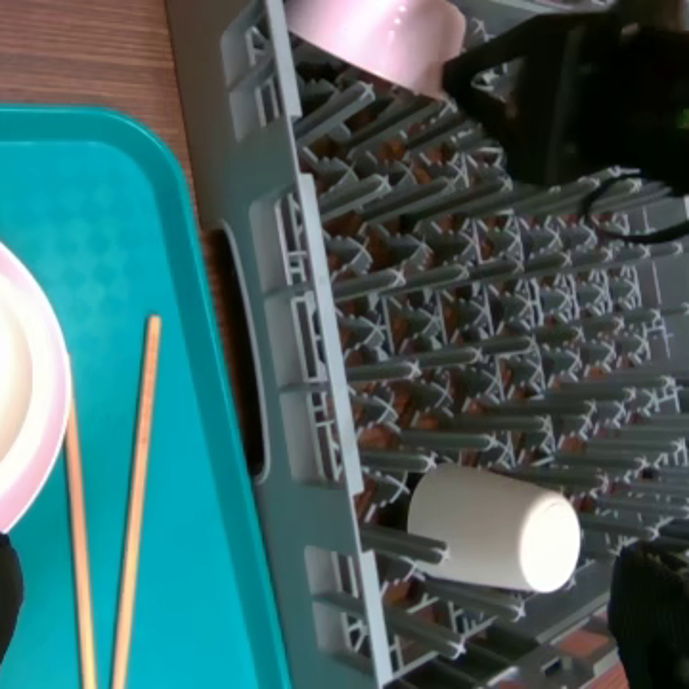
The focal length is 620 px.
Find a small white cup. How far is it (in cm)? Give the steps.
Location: (504, 523)
Endpoints: (408, 513), (579, 547)
Span in the image = √((579 - 408)² + (547 - 513)²) = 174 px
Physical span ≈ 10.3 cm
Depth = focal length × physical span / span in the image = 620 × 10.3 / 174 = 36.7 cm
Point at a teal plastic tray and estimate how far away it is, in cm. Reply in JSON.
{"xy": [58, 175], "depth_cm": 33.9}
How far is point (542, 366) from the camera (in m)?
0.524
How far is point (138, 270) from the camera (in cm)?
35.7
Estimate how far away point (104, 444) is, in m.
0.338
